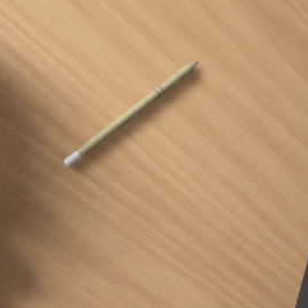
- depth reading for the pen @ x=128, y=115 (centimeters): 26
